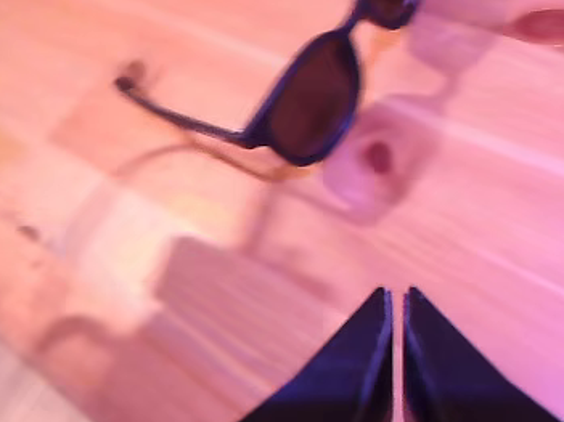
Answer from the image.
<question>How far does the camera sit from the sunglasses at (318,82)? A rough figure will do. Don't use digits.</question>
<answer>thirty centimetres</answer>
<question>Given 23 centimetres, is the spot at pixel (383,381) nearer the camera than that?</question>
<answer>yes</answer>
<question>What is the distance between the camera and the spot at pixel (7,329)? A rough figure will do. Don't use digits.</question>
<answer>thirty-six centimetres</answer>
<question>Check which of the spot at pixel (288,55) and the spot at pixel (455,209) is farther from the camera.</question>
<answer>the spot at pixel (288,55)</answer>
